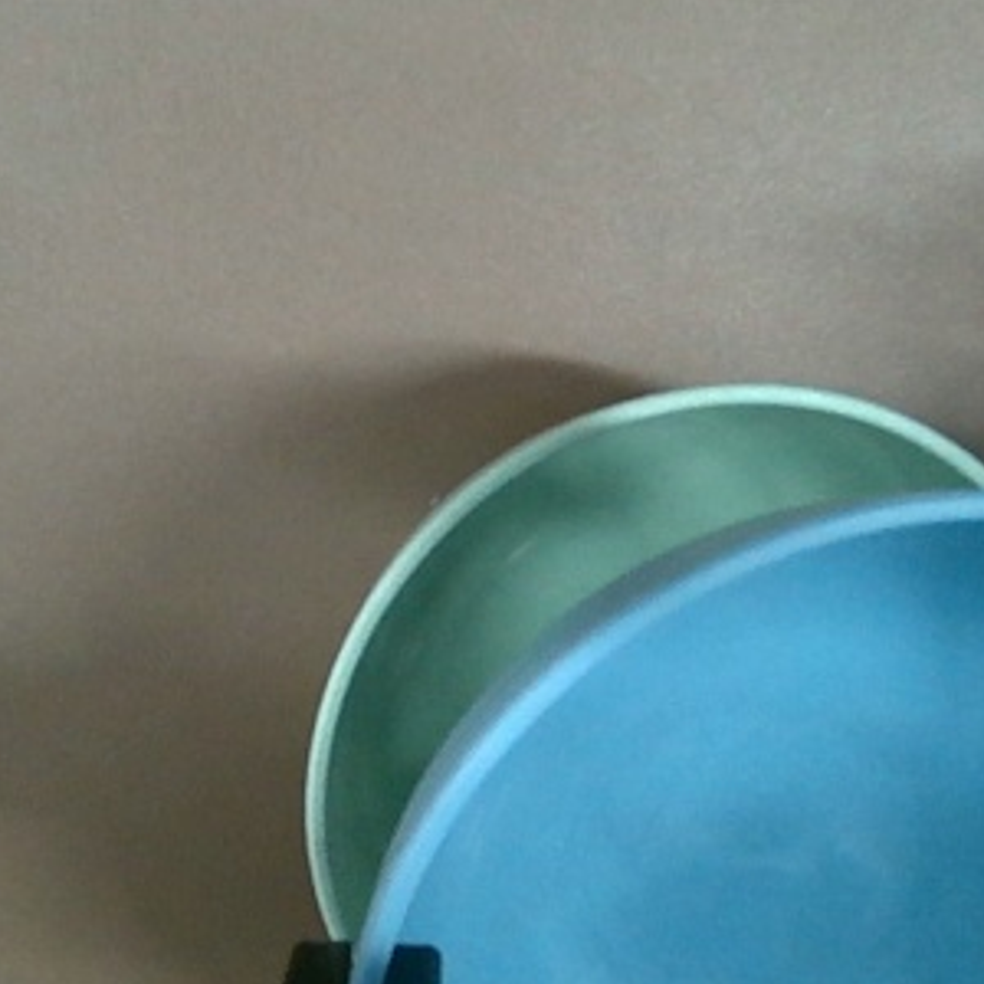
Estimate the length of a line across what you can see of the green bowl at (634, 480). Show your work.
Real span ≈ 10.5 cm
Edge pixels: (309, 778), (855, 398)
Span in the image = √((855 − 309)² + (778 − 398)²) = 665 px
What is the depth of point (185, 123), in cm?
22.0
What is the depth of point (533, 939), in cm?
18.4
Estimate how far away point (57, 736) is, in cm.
24.5
